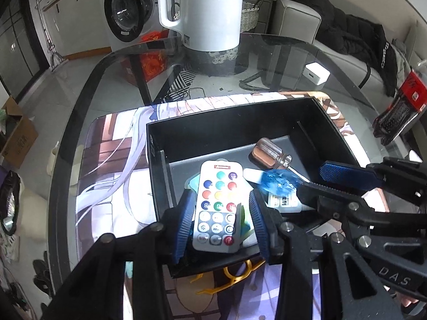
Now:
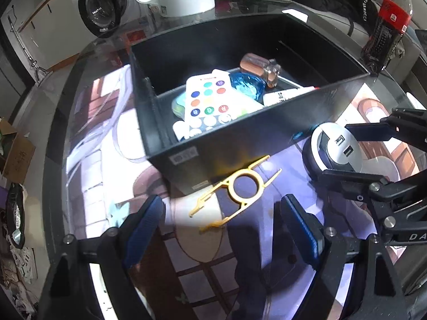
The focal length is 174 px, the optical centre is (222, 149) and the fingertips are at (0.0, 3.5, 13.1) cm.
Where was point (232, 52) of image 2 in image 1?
[249, 132]
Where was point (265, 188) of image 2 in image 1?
[252, 271]
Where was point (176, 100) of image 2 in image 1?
[189, 182]
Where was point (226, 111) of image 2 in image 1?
[233, 210]
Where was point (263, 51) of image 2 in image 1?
[280, 128]
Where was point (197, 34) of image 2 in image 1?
[216, 117]
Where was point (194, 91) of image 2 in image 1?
[207, 180]
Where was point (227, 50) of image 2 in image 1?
[245, 130]
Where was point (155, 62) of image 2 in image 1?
[171, 137]
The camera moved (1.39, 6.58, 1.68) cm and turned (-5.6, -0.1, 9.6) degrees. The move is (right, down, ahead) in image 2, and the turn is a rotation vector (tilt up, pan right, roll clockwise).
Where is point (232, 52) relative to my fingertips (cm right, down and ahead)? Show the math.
In image 1: (249, 132)
Lens distortion: too large to triangulate
Estimated depth ≈ 17.1 cm
Right of the camera ≈ 1.1 cm
Down from the camera ≈ -10.7 cm
From the fingertips = (right, down, depth) - fingertips = (1.1, -10.7, 17.1) - (0.0, 3.5, 13.1) = (1.1, -14.2, 4.0) cm
Would the fingertips close on that exact spot? no
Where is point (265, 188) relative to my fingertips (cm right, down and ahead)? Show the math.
In image 1: (252, 271)
Lens distortion: too large to triangulate
Estimated depth ≈ 13.3 cm
Right of the camera ≈ 3.5 cm
Down from the camera ≈ 3.2 cm
From the fingertips = (right, down, depth) - fingertips = (3.5, 3.2, 13.3) - (0.0, 3.5, 13.1) = (3.5, -0.3, 0.2) cm
Would the fingertips close on that exact spot? maybe
